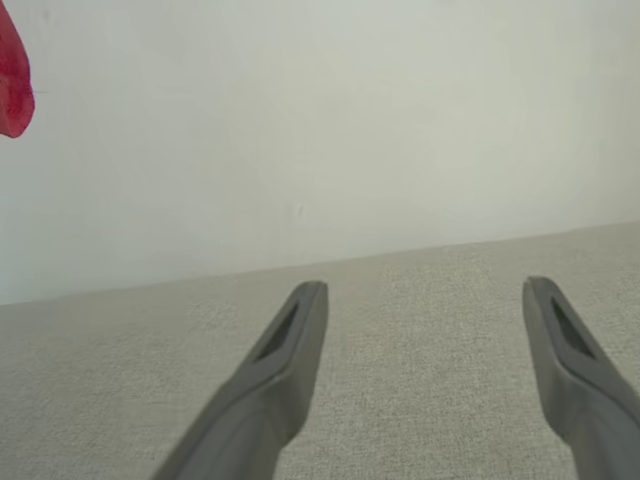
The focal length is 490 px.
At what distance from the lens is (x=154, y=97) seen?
1.924 feet

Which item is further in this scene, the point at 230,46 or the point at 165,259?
the point at 165,259

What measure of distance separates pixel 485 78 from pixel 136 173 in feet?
1.320

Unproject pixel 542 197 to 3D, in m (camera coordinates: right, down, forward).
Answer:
(0.258, -0.053, 0.544)

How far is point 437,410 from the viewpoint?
9.35 inches

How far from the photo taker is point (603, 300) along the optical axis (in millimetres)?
287

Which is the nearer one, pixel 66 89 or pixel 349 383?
pixel 349 383

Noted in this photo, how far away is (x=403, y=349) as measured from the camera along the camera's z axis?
0.290m

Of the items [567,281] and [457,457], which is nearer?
[457,457]

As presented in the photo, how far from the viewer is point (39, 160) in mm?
637

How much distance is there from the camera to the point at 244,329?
1.166 ft

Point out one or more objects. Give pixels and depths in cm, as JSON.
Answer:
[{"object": "pale wall", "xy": [443, 33], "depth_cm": 50.6}]

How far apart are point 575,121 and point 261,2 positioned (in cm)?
34.8

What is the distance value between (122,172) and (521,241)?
1.480 ft

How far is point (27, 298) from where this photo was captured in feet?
2.329

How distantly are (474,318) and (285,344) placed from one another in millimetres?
237

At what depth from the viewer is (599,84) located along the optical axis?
490mm

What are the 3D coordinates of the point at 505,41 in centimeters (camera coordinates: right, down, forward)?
(18.9, -20.8, 49.6)
